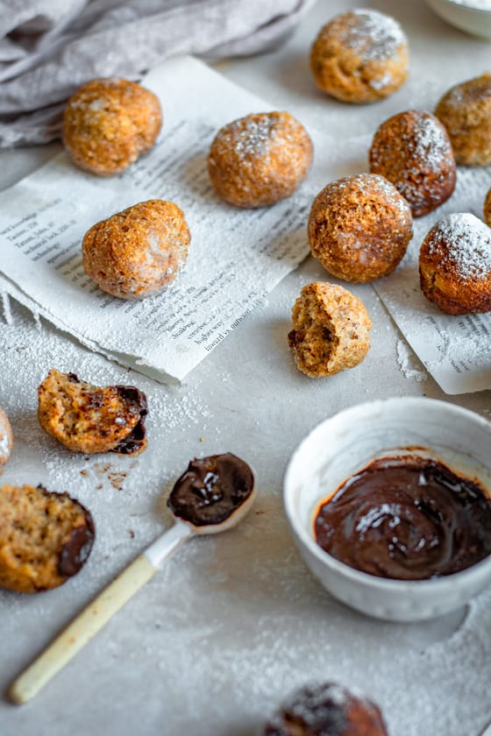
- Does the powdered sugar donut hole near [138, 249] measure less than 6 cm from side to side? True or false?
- True
